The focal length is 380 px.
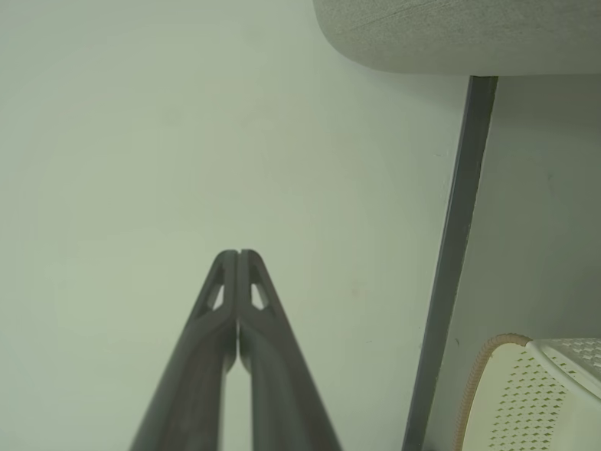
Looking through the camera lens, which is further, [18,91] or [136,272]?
[136,272]

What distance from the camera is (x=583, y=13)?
18.4 cm

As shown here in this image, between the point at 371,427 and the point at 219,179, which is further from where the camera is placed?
the point at 371,427

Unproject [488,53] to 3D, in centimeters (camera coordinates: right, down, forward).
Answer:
(12.7, -11.7, 27.9)

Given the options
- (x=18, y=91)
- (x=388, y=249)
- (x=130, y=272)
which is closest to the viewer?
(x=18, y=91)

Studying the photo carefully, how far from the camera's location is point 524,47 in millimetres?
245

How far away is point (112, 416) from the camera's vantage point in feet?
2.27

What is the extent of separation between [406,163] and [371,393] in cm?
50.4

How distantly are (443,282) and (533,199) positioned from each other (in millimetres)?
230

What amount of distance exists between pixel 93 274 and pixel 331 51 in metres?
0.50

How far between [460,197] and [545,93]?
0.649ft

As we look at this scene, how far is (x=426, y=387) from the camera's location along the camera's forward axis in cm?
86.4

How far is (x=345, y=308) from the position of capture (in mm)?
735

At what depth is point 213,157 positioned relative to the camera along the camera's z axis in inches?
22.32

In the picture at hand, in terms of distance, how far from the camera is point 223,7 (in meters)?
0.50

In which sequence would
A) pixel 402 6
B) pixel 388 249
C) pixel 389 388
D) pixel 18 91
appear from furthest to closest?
pixel 389 388, pixel 388 249, pixel 18 91, pixel 402 6

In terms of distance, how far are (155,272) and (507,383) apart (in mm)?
546

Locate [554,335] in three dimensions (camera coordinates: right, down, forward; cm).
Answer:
(36.5, 16.0, 57.0)

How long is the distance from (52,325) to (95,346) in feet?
0.27

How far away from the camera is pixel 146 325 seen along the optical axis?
641 millimetres

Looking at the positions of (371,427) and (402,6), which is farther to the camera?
(371,427)

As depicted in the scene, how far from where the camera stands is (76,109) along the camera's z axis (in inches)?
19.30

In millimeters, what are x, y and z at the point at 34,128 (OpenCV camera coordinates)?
(-362, -135, 483)
